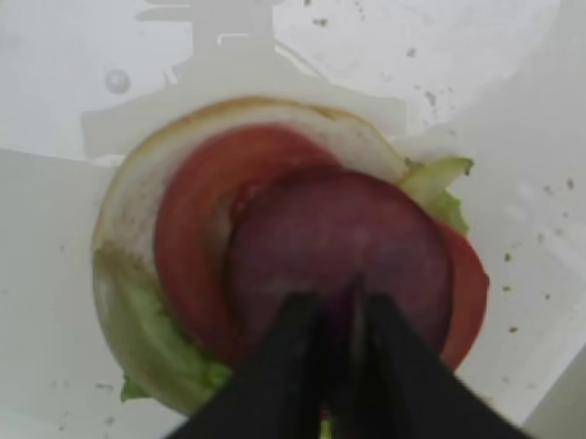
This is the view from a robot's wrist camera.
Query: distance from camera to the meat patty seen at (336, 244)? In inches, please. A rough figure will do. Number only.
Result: 6
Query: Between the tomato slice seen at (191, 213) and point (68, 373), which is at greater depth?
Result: point (68, 373)
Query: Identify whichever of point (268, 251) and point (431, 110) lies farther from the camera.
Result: point (431, 110)
